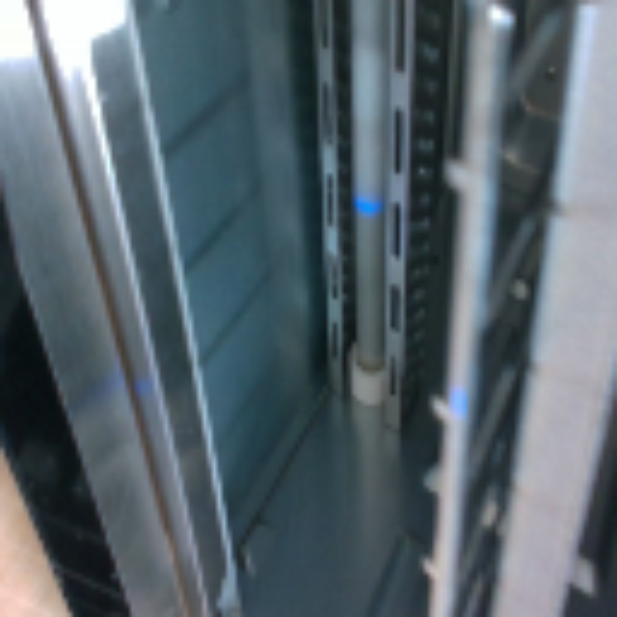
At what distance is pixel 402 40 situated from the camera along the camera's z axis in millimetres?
161

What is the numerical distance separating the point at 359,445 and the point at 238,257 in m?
0.081

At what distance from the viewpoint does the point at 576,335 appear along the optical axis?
0.296 ft

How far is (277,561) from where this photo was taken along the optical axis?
196mm

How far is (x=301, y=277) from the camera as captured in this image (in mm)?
204

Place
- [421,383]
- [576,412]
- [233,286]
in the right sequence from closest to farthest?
[576,412] < [233,286] < [421,383]

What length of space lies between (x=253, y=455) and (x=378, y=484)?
0.045m

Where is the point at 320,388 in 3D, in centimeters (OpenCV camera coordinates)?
(0.4, 2.4, 23.6)

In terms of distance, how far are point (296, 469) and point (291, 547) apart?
2.2 cm

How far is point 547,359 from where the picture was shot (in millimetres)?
95

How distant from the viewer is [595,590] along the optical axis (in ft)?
0.605

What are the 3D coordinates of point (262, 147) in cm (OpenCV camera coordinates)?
(-1.3, -3.4, 16.7)

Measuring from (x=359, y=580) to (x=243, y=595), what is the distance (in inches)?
1.46

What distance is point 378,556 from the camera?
0.642ft

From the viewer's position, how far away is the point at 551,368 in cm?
9.5

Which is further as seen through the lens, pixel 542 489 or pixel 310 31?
pixel 310 31

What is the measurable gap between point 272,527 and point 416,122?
0.109 metres

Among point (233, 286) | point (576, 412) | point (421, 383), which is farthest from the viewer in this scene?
point (421, 383)

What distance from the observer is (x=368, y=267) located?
20.2 centimetres

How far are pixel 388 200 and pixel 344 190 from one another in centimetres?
1.6

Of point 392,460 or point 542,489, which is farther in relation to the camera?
point 392,460

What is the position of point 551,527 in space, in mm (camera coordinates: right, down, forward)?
(45, 30, 111)

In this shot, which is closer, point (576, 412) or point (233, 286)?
point (576, 412)
